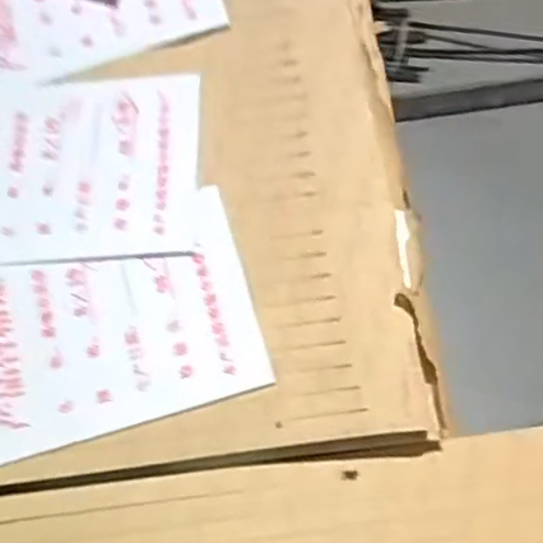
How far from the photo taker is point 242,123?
288 mm

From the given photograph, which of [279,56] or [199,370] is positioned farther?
[279,56]

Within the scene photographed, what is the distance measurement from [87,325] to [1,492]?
0.062 m

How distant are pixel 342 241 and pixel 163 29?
0.117m

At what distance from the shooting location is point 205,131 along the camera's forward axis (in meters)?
0.286

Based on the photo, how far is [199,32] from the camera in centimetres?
30.4

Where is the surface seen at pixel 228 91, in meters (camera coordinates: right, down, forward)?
(-0.016, -0.068, 0.293)

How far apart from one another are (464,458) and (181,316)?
0.352ft

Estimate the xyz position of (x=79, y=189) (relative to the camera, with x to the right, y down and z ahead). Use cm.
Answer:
(-7.1, -3.0, 27.9)

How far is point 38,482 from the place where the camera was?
0.791 feet

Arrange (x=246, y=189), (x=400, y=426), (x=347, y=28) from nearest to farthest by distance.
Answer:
1. (x=400, y=426)
2. (x=246, y=189)
3. (x=347, y=28)

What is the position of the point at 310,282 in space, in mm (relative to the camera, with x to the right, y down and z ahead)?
(13, 4, 257)

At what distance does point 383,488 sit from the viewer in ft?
0.811

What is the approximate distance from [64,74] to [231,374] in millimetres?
141

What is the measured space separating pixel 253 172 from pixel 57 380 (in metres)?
0.102

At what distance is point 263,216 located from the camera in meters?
0.270

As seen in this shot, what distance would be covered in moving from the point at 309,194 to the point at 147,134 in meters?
0.066

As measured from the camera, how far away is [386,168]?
279 mm

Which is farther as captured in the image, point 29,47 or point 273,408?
point 29,47

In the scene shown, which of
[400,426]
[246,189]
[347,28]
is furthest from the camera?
[347,28]

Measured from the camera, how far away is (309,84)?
291mm

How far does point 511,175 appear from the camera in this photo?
1.417 meters

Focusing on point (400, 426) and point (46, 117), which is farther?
point (46, 117)
